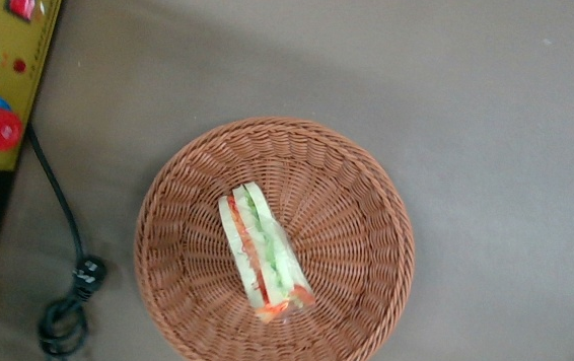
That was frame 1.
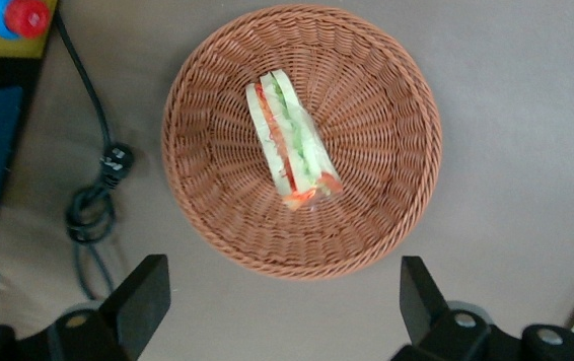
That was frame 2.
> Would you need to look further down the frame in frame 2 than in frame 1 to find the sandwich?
no
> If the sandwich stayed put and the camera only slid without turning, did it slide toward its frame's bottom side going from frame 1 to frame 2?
yes
